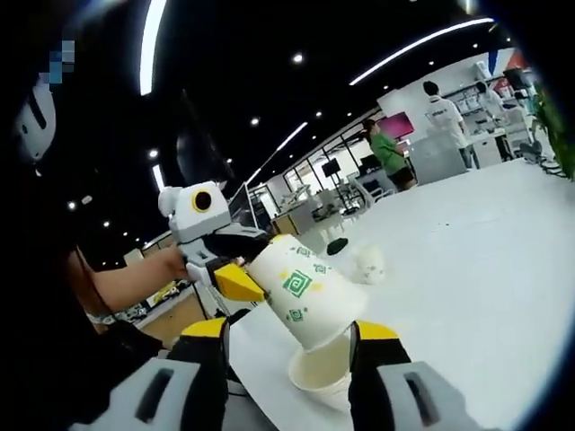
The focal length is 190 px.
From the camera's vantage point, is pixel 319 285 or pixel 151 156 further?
pixel 151 156

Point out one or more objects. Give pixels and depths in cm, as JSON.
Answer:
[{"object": "paper cup", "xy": [304, 295], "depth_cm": 13.6}]

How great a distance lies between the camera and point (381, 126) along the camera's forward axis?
96.12 inches

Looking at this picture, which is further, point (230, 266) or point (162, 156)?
point (162, 156)

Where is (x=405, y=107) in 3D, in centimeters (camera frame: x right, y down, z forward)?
(295.8, -317.3, 332.5)

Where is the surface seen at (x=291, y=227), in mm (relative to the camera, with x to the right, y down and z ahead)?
(73, -125, 5284)

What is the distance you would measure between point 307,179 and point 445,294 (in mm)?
5963

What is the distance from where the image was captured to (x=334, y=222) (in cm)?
483.2

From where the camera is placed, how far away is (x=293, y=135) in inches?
172.91

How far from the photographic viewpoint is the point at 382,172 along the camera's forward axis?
147.44 inches

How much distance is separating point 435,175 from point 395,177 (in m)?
1.01

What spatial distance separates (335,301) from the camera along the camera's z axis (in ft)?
0.43

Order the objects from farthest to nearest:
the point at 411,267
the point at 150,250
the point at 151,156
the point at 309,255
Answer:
the point at 150,250, the point at 151,156, the point at 411,267, the point at 309,255

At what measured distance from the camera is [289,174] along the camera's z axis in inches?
245.51

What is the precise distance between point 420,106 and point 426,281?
517.0 cm

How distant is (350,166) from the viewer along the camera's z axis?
17.610ft

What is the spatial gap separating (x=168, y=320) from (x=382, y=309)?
1876 mm

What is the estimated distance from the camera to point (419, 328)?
212 millimetres
